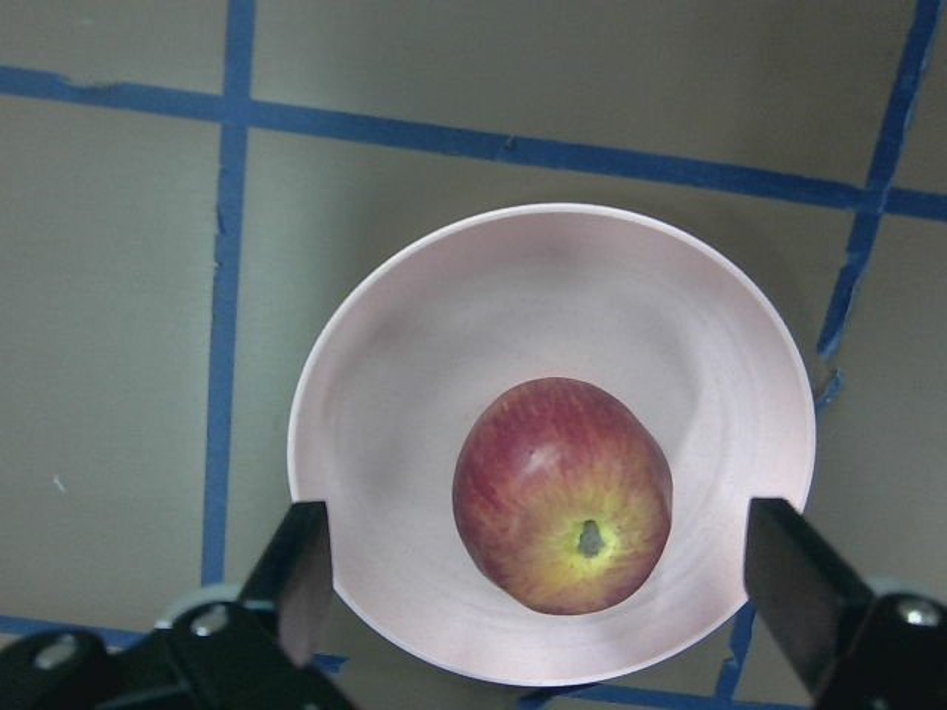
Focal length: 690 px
Measured at the fingertips, my distance to the apple at (560, 474) is 5.3 centimeters.
Measured at the fingertips, my distance to the plate at (602, 296) is 12.3 centimeters.
